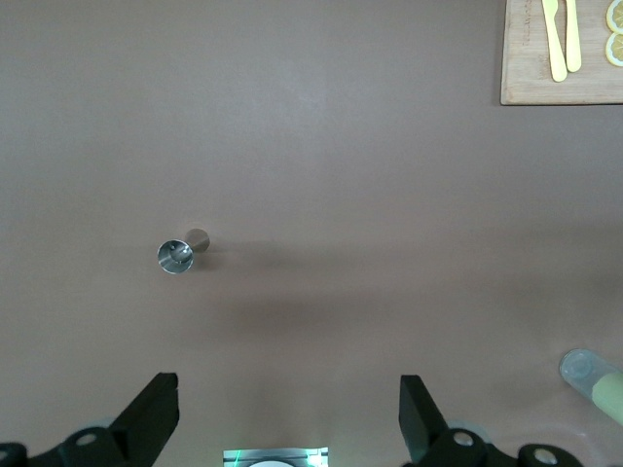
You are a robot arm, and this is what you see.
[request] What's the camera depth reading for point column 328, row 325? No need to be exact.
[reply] Its depth is about 67 cm.
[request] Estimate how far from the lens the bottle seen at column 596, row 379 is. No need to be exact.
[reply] It's roughly 63 cm from the lens.
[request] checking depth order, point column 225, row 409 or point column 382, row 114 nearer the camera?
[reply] I'd say point column 382, row 114.
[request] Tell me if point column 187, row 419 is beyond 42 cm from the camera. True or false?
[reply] True
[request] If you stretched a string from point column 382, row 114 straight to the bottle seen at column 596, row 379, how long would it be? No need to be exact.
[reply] roughly 57 cm
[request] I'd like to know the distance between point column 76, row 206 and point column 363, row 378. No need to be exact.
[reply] I get 57 cm.
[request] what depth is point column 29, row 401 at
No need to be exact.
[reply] Roughly 67 cm from the viewpoint.
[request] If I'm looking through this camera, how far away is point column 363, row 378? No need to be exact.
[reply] About 69 cm.
